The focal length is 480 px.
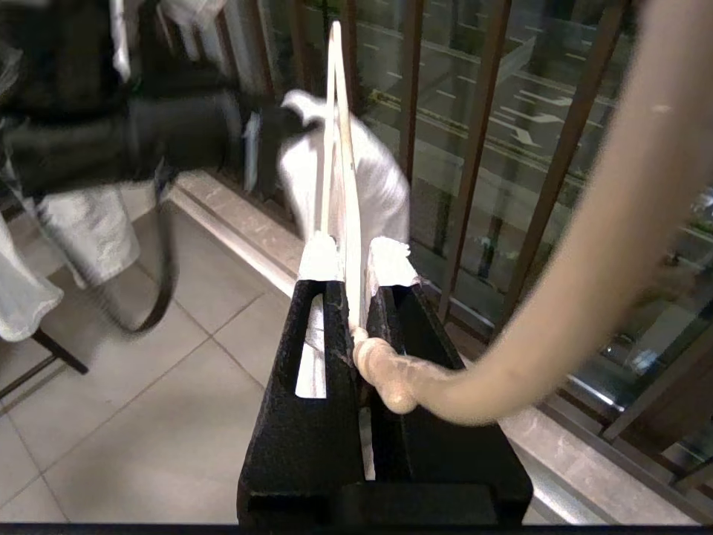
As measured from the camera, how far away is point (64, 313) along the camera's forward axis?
61.46 inches

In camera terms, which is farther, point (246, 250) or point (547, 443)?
point (246, 250)

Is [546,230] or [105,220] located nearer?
[546,230]

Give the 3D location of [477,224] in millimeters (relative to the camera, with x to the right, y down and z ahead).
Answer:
(220, -81, 918)

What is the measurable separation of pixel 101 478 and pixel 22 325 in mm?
486

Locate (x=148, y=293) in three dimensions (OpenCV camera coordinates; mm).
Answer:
(-713, 87, 1587)

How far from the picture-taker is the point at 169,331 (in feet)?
4.907

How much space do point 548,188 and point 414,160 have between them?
274mm

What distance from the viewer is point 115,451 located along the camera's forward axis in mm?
1246

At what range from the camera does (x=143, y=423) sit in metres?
1.298

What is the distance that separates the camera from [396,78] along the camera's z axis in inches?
33.22

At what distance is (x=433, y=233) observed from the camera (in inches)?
40.38

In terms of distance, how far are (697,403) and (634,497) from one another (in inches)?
11.31

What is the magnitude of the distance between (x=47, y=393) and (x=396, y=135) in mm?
1270

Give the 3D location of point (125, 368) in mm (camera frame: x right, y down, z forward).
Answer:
(-706, 310, 1412)

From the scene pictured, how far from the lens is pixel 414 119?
0.869 metres

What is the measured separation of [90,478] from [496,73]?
1.324 metres

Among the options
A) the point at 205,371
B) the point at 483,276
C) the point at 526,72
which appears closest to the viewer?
the point at 526,72

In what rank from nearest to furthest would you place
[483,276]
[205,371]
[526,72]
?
1. [526,72]
2. [483,276]
3. [205,371]

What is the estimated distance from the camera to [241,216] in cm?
161.7

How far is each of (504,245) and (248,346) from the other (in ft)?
2.820

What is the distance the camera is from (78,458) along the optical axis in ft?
4.066
